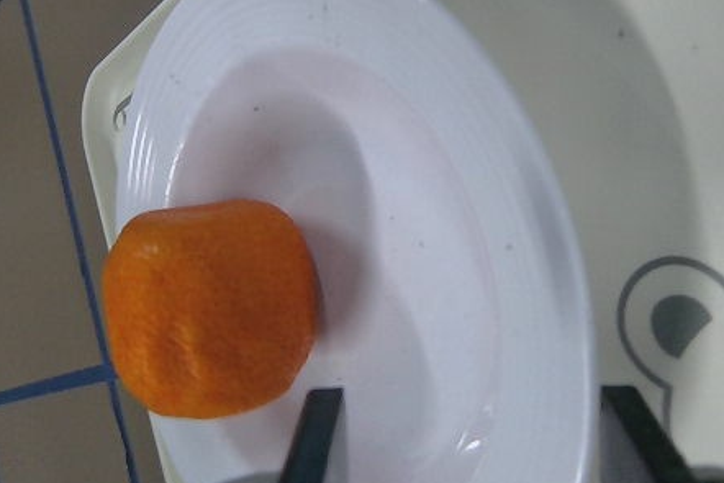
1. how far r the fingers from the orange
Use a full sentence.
The orange sits 10.4 cm from the gripper's fingertips.
